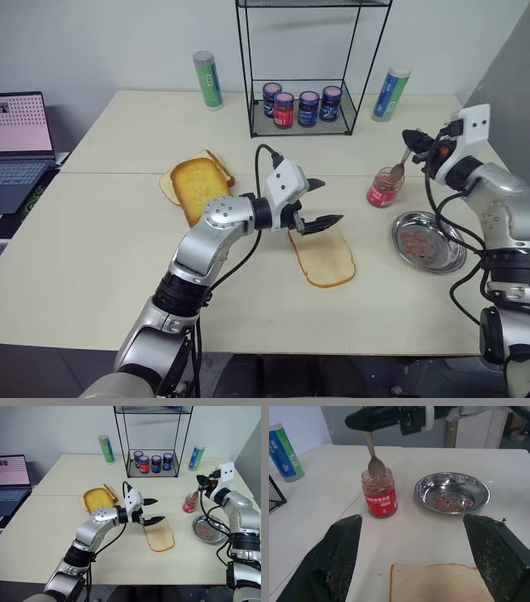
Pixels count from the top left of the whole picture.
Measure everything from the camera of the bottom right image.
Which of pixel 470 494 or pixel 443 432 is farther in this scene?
pixel 443 432

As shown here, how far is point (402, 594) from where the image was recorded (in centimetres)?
18.7

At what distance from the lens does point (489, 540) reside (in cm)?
7.4

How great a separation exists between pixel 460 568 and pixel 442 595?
0.140ft

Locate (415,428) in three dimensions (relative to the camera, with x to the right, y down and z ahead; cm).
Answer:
(2.1, -10.0, 21.0)

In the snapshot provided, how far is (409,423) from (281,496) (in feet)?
1.148

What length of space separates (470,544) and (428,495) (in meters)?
0.255

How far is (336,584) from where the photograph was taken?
6.2cm

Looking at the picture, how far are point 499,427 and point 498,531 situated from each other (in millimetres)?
955

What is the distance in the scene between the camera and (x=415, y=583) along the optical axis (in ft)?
0.647

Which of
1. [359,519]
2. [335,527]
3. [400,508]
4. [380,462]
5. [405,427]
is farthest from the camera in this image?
[400,508]

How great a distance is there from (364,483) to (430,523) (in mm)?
136

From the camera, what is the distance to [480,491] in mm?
320

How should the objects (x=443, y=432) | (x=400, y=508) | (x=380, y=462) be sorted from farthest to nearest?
(x=443, y=432) → (x=400, y=508) → (x=380, y=462)

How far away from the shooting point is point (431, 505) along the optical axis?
12.54 inches

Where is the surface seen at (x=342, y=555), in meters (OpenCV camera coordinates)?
(-0.024, 0.021, 0.068)

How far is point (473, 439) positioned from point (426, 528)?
0.783 meters

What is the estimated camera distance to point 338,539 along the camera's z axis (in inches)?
2.64

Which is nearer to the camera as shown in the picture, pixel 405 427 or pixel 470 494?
pixel 405 427

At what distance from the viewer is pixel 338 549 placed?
0.211ft

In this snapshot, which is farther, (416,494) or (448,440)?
(448,440)

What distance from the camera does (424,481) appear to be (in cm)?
36.0

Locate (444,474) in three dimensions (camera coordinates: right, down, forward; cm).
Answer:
(10.4, -7.1, 37.6)
